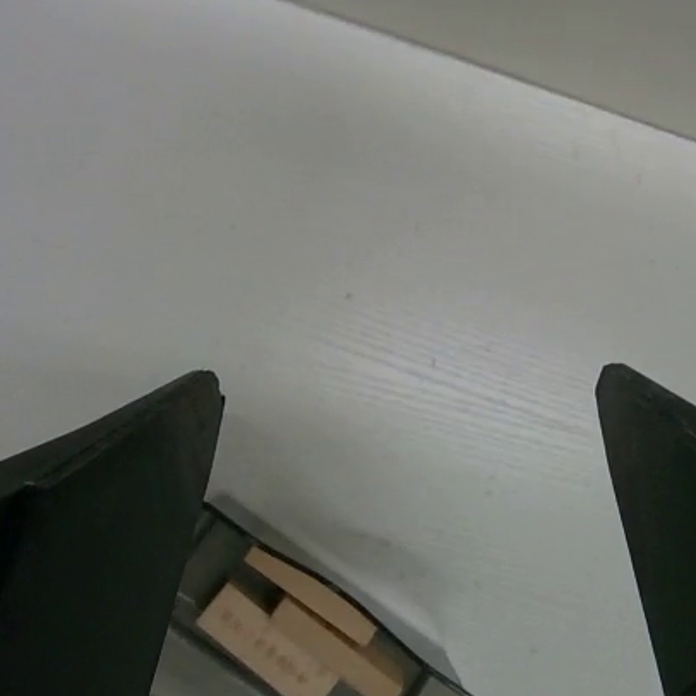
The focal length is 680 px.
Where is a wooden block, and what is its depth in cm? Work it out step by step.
Pixel: (309, 590)
Edges: (250, 549), (371, 636)
Apparent size = sqrt((371 - 250)**2 + (636 - 549)**2) = 149 px
Actual size ~ 7.6 cm
Distance = focal length * actual size / apparent size = 680 * 7.6 / 149 = 34.7 cm
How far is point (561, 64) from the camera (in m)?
0.39
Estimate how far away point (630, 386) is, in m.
0.12
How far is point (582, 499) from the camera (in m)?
0.39
